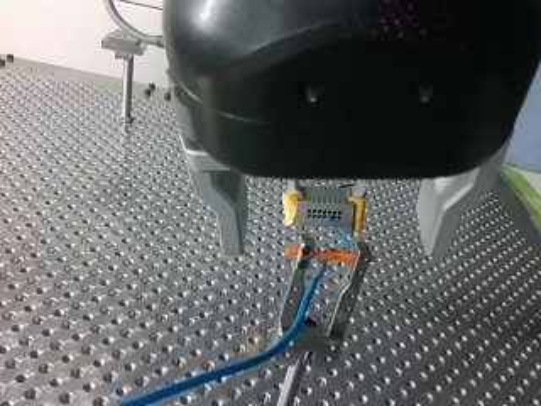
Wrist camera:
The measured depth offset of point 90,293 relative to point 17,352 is 5.9cm.
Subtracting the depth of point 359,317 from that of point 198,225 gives 6.9cm.
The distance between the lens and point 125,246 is 45.5cm.
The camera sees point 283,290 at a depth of 44.4cm.
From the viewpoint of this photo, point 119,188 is 54.0cm away.
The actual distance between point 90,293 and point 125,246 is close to 6.8cm.
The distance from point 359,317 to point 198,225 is 17.8cm.
